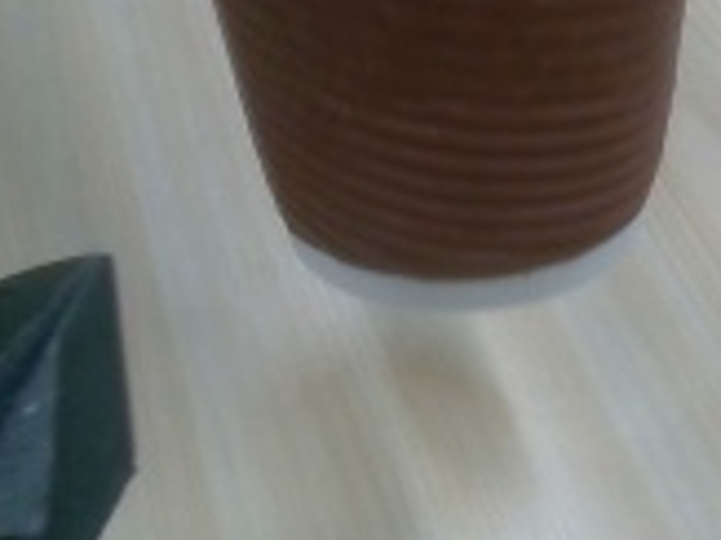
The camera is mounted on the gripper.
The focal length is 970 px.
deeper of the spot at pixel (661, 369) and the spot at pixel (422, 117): The spot at pixel (661, 369)
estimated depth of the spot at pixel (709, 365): 8.1 inches
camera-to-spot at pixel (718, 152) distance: 10.0 inches
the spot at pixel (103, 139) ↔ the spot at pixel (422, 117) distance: 5.0 inches
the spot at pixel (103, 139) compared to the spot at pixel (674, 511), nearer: The spot at pixel (674, 511)
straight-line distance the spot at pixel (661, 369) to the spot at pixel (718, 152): 3.1 inches
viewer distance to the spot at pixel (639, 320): 8.4 inches
